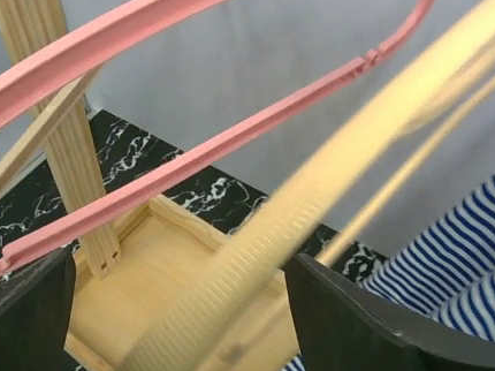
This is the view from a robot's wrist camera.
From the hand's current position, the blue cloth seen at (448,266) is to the right.
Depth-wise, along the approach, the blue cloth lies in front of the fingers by 98 mm.
